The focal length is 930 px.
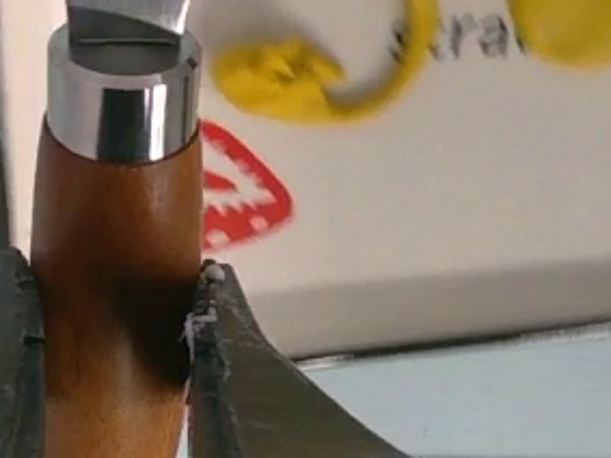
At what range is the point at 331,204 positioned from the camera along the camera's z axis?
30.4cm

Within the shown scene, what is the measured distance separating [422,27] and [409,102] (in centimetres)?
2.6

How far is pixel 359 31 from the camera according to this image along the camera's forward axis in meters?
0.282

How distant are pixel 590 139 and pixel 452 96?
0.055 meters

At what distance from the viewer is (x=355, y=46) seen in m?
0.283

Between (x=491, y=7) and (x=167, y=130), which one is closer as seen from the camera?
(x=167, y=130)

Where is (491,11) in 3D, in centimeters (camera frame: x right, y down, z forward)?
(5.5, -6.7, 29.4)

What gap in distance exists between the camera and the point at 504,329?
1.122 feet

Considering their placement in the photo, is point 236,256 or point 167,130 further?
point 236,256

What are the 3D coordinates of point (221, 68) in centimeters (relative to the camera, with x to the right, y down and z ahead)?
(-2.5, -4.7, 26.8)

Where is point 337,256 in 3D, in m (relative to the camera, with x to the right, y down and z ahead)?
(0.009, 0.008, 0.313)

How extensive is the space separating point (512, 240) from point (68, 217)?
0.240m

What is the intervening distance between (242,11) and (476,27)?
75mm

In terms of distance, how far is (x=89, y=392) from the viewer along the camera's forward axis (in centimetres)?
12.9

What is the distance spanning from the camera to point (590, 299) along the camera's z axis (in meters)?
0.349

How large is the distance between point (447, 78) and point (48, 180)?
20.3 centimetres

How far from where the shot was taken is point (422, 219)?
0.318 metres

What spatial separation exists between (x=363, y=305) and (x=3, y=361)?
0.230 meters

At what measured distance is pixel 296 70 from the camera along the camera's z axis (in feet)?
0.899

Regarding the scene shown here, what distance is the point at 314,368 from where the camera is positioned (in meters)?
0.330
